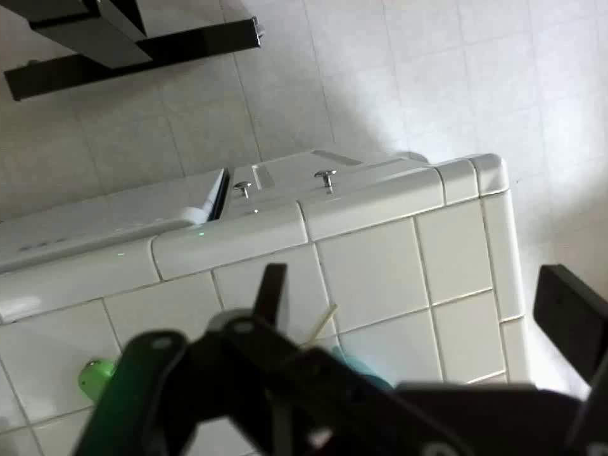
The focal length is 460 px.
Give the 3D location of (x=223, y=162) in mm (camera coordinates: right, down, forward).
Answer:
(-243, -199, 1420)

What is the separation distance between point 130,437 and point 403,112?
1469mm

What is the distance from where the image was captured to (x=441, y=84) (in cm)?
144.9

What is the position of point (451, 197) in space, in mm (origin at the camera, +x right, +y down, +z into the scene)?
(164, -34, 509)

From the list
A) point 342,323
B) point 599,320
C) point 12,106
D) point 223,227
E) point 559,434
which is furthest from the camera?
point 12,106

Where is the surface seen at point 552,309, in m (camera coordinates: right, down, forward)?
(0.080, 0.026, 0.146)

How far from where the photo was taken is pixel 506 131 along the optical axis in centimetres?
150.7

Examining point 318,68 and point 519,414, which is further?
point 318,68

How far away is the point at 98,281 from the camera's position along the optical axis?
477mm

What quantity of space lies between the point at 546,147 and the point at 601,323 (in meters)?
1.63

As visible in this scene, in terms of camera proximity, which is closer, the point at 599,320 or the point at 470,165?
the point at 599,320

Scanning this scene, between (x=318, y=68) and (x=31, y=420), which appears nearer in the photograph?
(x=31, y=420)

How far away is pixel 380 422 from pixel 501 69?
5.286 ft

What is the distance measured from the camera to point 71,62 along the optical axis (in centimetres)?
121.6

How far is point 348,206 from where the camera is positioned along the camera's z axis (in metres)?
0.49

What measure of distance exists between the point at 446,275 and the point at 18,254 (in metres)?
0.48

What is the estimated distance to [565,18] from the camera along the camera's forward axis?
1.45 metres

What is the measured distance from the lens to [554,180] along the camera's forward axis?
156.6 centimetres

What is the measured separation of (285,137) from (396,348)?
39.05 inches

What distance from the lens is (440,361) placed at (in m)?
0.55

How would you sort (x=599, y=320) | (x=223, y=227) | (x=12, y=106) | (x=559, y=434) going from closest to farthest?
1. (x=559, y=434)
2. (x=599, y=320)
3. (x=223, y=227)
4. (x=12, y=106)

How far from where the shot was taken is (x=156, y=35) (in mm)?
1311

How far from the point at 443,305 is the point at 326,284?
0.470 feet
